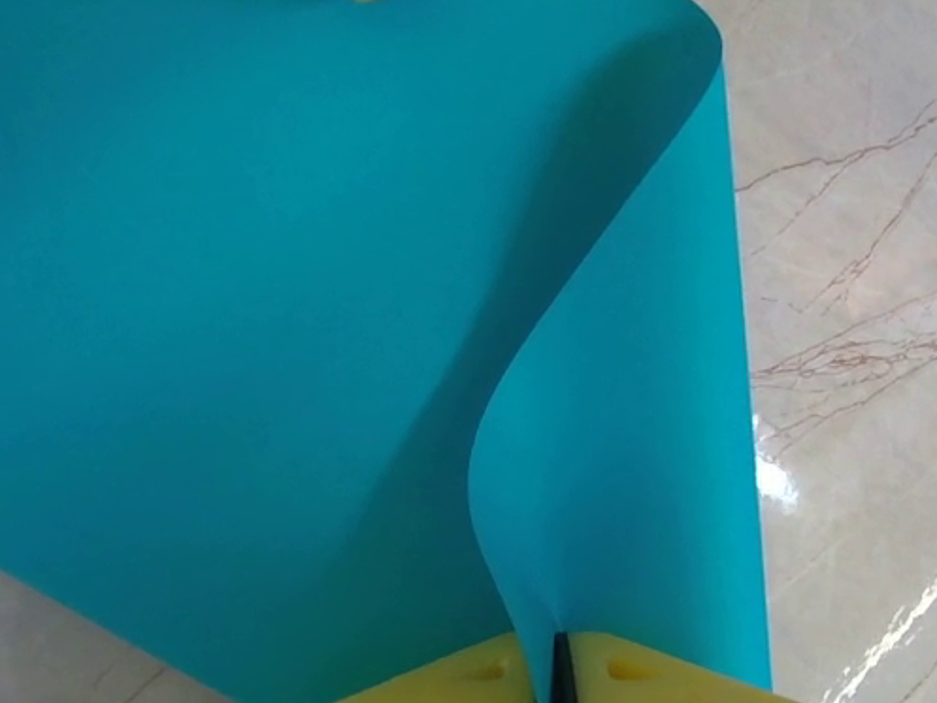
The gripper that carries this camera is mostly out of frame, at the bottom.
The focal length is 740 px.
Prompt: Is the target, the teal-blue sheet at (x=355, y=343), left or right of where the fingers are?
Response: left

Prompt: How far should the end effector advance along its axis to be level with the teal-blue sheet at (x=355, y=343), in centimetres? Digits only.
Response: 0.9

